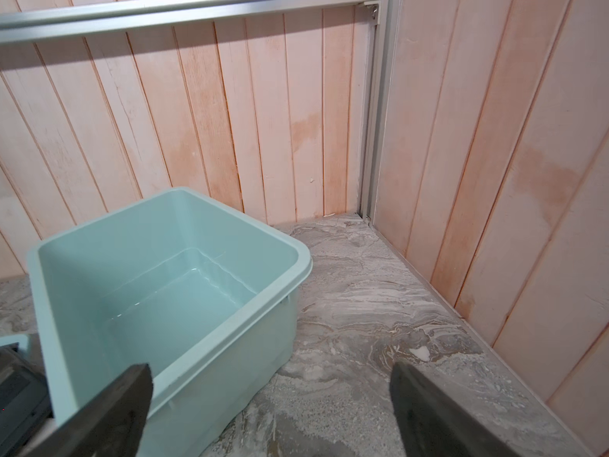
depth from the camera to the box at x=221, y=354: About 196 mm
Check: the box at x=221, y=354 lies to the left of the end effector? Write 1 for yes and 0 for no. 1
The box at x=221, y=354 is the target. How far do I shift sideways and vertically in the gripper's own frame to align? Left: 40 mm; down: 79 mm
